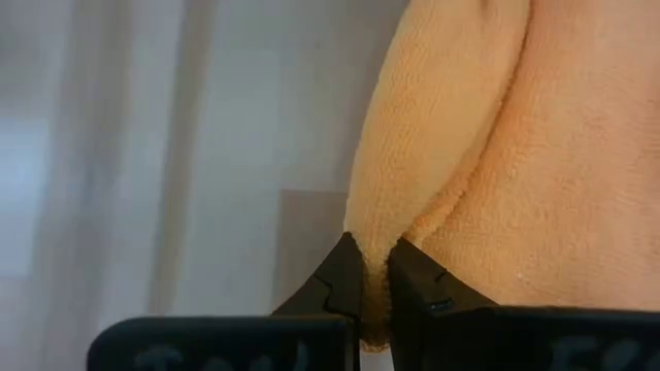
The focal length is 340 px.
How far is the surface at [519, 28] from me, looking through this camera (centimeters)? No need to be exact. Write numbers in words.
Fourteen centimetres.

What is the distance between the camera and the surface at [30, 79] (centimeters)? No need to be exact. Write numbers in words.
Twelve centimetres.

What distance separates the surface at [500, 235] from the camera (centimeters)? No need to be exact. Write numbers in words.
Thirteen centimetres.

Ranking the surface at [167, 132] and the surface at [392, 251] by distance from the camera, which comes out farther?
The surface at [167, 132].

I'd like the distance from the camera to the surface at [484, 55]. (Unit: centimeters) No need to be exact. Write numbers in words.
Thirteen centimetres.

